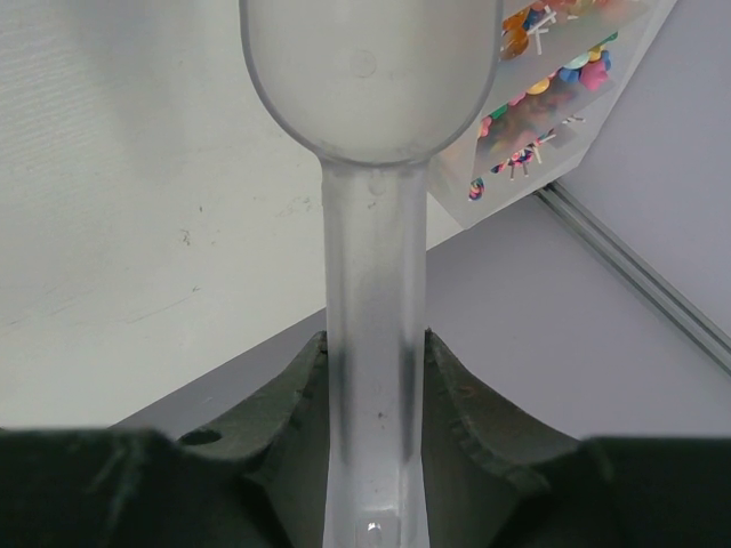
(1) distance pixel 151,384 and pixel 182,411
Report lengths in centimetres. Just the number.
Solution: 10.6
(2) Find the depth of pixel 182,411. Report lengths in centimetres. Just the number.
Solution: 52.8
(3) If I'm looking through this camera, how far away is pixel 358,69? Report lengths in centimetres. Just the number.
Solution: 9.8
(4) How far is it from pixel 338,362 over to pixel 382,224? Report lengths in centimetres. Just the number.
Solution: 3.6
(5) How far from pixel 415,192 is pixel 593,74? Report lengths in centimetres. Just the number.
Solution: 36.6
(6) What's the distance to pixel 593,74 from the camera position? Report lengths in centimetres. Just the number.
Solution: 40.0
